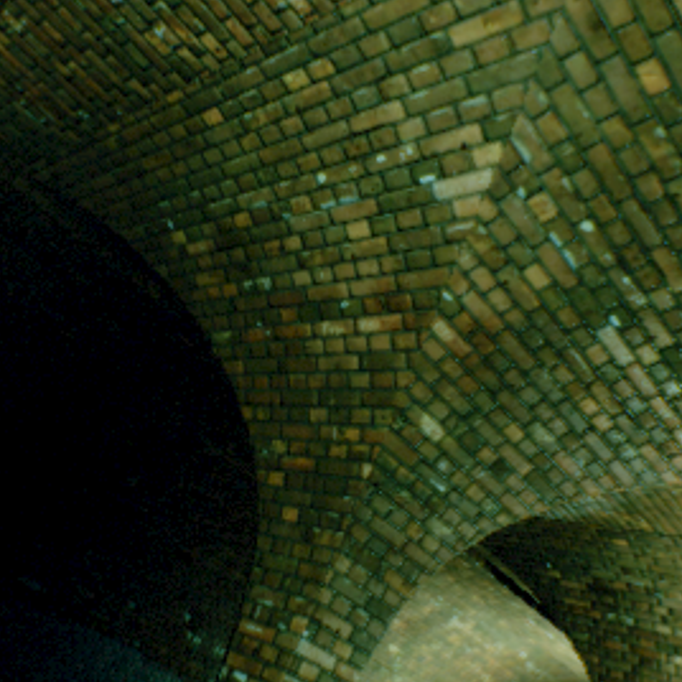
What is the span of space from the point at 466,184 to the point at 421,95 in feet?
1.33

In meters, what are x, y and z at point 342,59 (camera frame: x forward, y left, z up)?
(3.58, 0.02, 1.16)

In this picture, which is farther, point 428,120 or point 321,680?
point 321,680

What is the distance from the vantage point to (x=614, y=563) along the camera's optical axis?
729cm

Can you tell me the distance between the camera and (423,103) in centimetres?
350

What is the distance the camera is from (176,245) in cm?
500

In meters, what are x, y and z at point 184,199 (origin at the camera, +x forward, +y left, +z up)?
(4.75, 0.94, 0.80)

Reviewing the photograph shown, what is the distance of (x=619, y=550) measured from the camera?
23.5ft

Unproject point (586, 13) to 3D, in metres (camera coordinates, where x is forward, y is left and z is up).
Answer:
(3.00, -0.80, 1.08)

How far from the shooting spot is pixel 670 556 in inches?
270

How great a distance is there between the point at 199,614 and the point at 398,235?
23.1 ft

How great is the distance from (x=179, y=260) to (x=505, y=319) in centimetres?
211

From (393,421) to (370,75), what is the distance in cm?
160

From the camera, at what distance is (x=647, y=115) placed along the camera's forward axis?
10.7 feet

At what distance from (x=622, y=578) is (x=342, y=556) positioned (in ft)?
13.5

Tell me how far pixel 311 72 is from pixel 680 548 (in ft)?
16.4

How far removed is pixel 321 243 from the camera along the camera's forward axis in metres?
4.21

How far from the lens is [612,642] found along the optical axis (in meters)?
7.62

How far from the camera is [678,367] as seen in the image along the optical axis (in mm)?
4296
